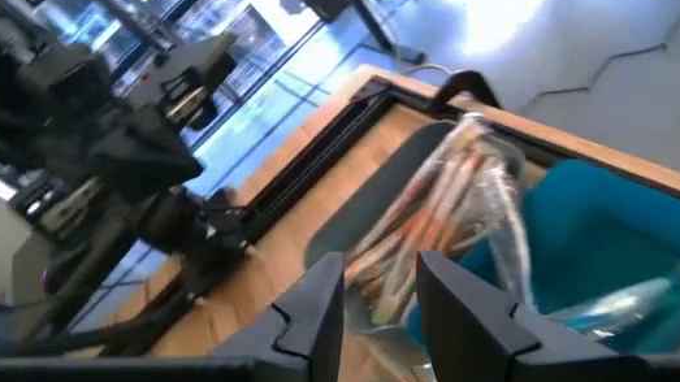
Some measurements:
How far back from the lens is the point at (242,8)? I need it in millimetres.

3357 millimetres.

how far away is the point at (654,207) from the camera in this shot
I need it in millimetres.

276 millimetres from the camera.

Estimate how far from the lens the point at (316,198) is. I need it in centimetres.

It's about 60.8 centimetres away.

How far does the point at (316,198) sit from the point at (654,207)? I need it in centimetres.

About 41.2 centimetres.

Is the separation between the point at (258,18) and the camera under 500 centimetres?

yes

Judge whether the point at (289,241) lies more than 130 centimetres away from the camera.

no

